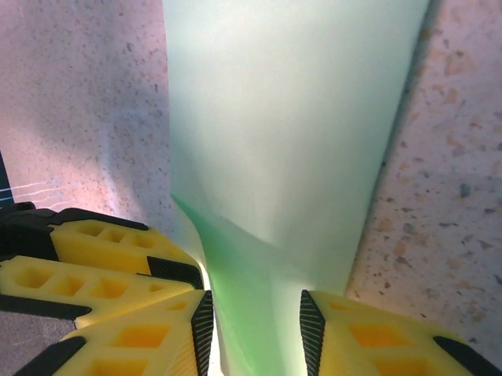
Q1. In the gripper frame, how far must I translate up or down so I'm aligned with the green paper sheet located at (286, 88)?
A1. 5.9 cm up

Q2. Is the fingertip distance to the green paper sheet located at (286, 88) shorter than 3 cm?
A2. No

